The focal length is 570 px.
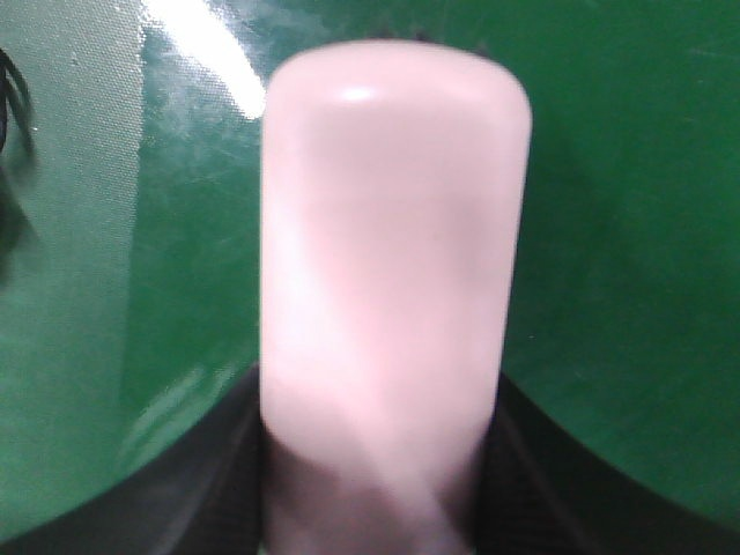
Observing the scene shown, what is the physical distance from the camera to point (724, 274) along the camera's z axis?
22.0 cm

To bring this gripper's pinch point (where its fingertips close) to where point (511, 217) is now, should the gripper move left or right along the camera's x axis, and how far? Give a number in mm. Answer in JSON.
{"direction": "right", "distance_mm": 23}

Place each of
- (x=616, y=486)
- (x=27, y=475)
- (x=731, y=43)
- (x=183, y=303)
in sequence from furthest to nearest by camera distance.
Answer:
1. (x=27, y=475)
2. (x=183, y=303)
3. (x=731, y=43)
4. (x=616, y=486)

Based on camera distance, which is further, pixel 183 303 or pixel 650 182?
pixel 183 303

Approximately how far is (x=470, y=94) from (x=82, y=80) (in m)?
0.182

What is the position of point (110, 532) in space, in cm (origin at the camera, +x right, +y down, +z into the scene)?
(-2.7, 2.9, 6.1)

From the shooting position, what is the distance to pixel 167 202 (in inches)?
8.68

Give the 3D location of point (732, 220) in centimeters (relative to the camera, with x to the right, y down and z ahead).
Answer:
(13.5, -1.4, 21.4)

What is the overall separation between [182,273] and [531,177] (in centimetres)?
14.1

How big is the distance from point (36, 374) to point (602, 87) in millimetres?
252

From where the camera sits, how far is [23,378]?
0.245m

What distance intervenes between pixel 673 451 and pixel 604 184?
0.396 feet

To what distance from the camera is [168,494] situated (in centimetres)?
7.0

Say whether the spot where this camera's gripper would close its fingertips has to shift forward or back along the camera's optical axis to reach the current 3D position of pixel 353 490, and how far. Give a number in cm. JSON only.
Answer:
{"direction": "back", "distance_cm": 2.4}

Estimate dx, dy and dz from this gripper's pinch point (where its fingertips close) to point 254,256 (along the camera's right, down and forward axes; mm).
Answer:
(-45, -31, 104)

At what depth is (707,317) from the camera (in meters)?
0.225

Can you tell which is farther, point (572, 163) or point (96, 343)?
point (96, 343)

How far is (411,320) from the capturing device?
3.48 inches

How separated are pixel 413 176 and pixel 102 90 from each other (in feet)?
0.566

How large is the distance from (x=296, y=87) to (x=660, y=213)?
17.9cm

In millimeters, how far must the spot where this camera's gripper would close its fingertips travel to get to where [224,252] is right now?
124

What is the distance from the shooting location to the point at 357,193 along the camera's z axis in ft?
0.271

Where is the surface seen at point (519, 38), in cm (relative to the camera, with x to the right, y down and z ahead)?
(5.2, -7.7, 20.0)

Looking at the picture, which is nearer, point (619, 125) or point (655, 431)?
point (619, 125)

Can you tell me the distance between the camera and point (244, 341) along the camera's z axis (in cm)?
23.6

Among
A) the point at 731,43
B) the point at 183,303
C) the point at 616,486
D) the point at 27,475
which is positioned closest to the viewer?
the point at 616,486

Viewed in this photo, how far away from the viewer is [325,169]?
81 millimetres
